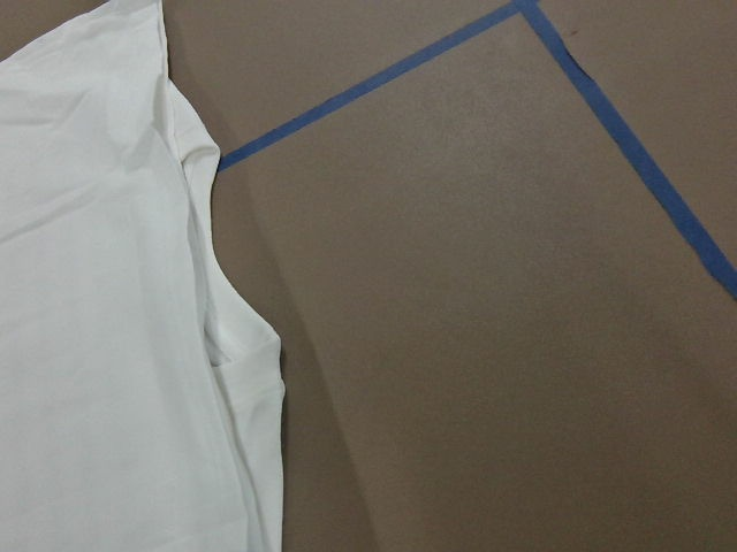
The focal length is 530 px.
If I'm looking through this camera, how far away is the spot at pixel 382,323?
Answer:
about 27.4 centimetres
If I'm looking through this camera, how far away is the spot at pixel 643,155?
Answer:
about 26.4 centimetres
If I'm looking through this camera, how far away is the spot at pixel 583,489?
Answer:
about 22.2 centimetres
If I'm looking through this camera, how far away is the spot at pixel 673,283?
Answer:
about 23.9 centimetres
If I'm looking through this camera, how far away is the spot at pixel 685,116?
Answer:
about 26.4 centimetres
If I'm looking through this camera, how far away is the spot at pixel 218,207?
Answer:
about 33.4 centimetres
